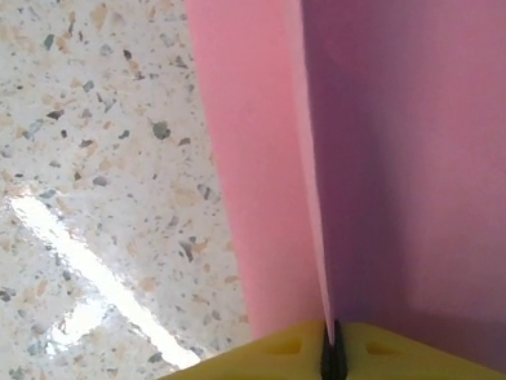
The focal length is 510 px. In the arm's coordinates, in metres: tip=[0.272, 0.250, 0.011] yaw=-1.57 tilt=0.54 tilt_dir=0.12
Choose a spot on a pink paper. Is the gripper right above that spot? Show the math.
Pink paper: pixel (451, 38)
Where the gripper would land: (334, 342)
Error right in the picture ≈ 0.023 m
Error up in the picture ≈ 0.057 m
Picture right, in the arm's axes = (cos(yaw), sin(yaw)) = (cos(-1.57), sin(-1.57)) = (0.001, -1.000)
Picture up, in the arm's axes = (-sin(yaw), cos(yaw)) = (1.000, 0.001)
Move = error right × picture right + error up × picture up = 0.023 × (0.001, -1.000) + 0.057 × (1.000, 0.001) = (0.057, -0.023) m
New position = tip + move = (0.272, 0.250) + (0.057, -0.023) = (0.329, 0.227) m
Distance to move = √(0.057² + (-0.023)²) = 0.061 m
Lined up (within 0.02 m)? 0.061 ≥ 0.02, so no
